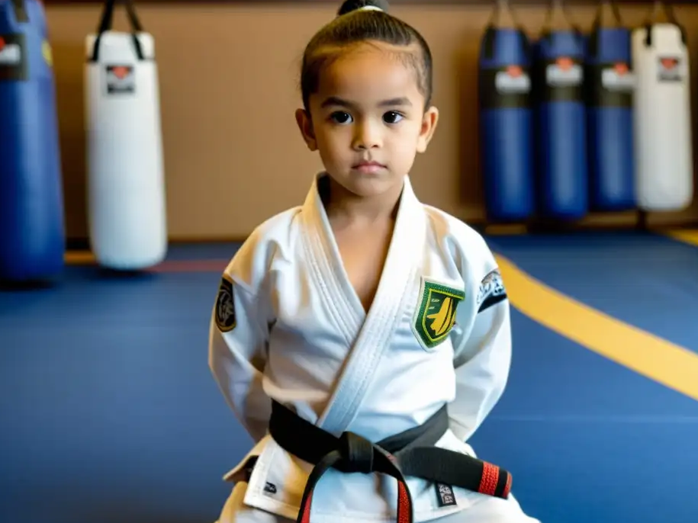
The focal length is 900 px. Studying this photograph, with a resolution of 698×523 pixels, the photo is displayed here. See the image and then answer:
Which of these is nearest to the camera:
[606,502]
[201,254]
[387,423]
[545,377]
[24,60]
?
[387,423]

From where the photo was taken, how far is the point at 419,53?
1.75 m

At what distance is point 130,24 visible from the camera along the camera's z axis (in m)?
6.11

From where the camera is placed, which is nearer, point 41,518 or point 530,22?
point 41,518

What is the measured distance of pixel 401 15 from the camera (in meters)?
6.91

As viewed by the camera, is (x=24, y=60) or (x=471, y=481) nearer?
(x=471, y=481)

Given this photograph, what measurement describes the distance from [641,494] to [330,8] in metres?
5.29

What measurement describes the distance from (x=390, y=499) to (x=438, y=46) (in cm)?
567

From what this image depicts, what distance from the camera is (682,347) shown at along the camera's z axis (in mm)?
3631

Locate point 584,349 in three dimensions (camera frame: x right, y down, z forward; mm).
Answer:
(971, 363, 3680)

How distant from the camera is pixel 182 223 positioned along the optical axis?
6900 millimetres

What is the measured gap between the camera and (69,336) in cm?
404

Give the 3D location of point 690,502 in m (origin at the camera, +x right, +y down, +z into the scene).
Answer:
(0.84, 0.60, 2.21)

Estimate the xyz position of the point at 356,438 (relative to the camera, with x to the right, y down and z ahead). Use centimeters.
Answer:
(1, 33, 169)

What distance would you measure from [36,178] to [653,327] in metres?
3.38

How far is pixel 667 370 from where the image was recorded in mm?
3319

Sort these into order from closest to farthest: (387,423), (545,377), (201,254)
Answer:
(387,423)
(545,377)
(201,254)

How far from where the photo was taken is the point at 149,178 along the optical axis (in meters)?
5.47

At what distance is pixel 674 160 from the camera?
6.68 m

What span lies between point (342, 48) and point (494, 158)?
5.04 meters

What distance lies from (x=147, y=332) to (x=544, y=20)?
14.5 ft

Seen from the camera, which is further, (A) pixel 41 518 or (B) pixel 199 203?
(B) pixel 199 203

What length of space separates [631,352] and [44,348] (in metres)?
2.44
